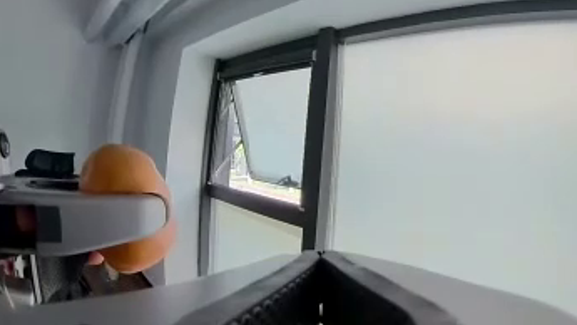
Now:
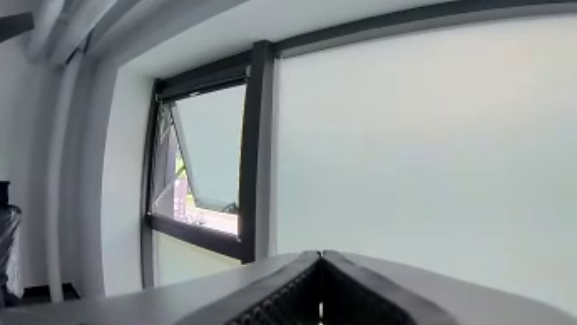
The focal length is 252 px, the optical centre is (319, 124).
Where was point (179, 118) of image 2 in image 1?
[239, 96]
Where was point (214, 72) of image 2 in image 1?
[277, 55]
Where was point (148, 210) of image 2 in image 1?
[208, 180]
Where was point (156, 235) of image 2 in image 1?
[215, 203]
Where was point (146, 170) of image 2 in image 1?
[207, 143]
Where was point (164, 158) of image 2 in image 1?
[224, 133]
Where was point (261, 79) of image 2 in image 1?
[327, 62]
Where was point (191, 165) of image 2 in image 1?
[249, 140]
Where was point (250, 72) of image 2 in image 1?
[315, 56]
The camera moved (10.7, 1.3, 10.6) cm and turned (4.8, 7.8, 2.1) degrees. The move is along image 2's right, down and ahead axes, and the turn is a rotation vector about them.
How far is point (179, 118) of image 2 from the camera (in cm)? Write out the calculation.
Same point in image 1: (239, 96)
Lens distortion: too large to triangulate
Depth by eye ≈ 153.8 cm
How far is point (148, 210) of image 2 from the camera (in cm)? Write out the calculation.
Same point in image 1: (208, 180)
Lens distortion: too large to triangulate
Depth by eye ≈ 131.3 cm
